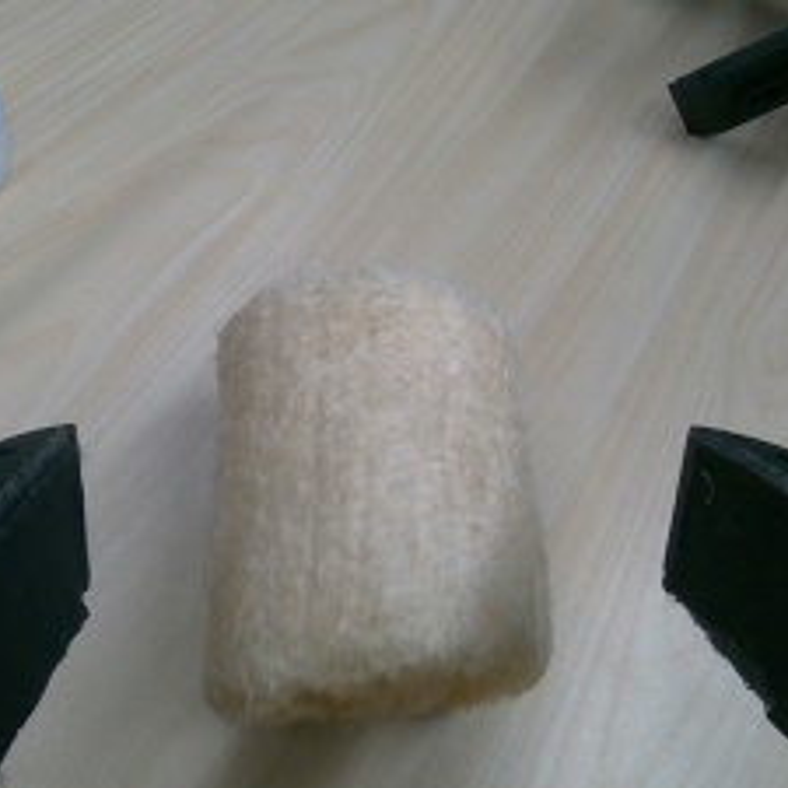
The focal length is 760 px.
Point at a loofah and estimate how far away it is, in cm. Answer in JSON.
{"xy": [376, 551], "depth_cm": 11.4}
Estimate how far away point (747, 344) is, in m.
0.221
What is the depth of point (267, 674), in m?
0.112
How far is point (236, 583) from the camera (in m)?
0.122
